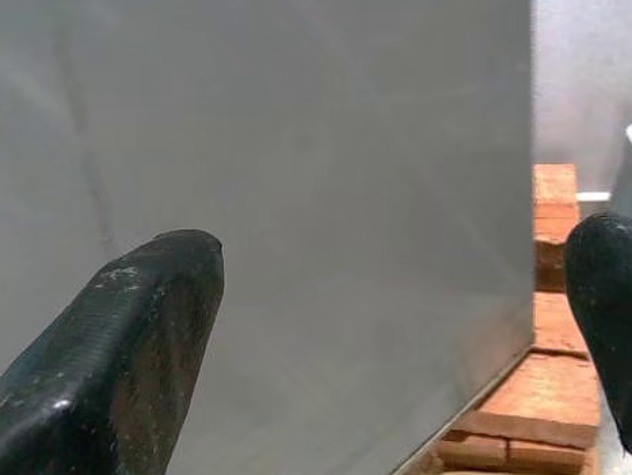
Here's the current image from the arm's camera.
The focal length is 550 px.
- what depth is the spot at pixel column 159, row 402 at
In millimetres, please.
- About 76 millimetres.
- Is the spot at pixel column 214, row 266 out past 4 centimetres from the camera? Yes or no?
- Yes.
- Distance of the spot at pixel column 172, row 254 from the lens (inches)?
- About 3 inches.
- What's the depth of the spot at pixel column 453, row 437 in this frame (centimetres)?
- About 73 centimetres.
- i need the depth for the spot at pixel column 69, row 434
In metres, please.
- About 0.06 metres.
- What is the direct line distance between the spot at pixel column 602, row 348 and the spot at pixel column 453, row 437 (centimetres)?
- About 71 centimetres.
